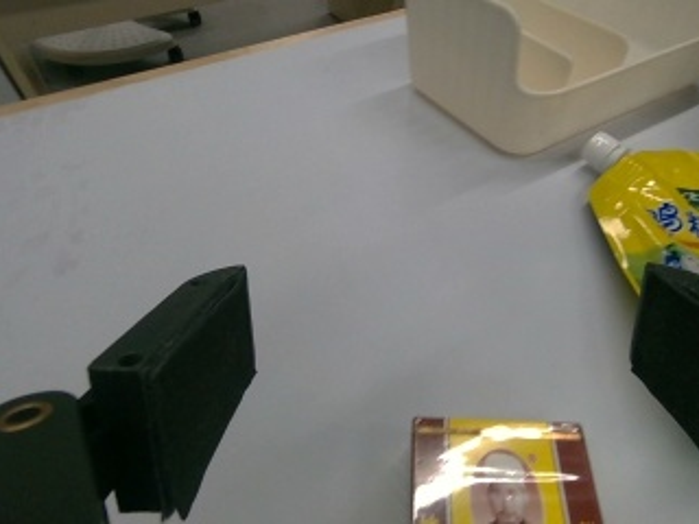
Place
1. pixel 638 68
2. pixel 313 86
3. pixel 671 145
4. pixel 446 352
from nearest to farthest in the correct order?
pixel 446 352, pixel 638 68, pixel 671 145, pixel 313 86

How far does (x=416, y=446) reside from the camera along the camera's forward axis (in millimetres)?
155

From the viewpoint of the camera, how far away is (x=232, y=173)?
301 millimetres

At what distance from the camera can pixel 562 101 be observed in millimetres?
262

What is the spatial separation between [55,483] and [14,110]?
450 mm

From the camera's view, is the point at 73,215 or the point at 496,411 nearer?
the point at 496,411

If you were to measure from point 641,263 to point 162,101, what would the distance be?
33.8 cm

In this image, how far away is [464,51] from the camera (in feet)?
0.925

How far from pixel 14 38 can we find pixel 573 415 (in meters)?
1.422

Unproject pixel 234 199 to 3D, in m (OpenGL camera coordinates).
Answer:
(-0.066, 0.036, -0.284)

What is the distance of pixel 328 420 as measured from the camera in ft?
0.618

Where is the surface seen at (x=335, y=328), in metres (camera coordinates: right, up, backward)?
(-0.006, -0.030, -0.218)

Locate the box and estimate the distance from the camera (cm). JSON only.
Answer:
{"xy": [501, 468], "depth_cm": 14.8}

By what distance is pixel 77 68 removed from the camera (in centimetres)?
170.7

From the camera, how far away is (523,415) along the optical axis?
0.184m

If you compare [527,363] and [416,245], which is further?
[416,245]

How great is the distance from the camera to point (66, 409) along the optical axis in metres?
0.065

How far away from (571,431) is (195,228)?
0.210 meters
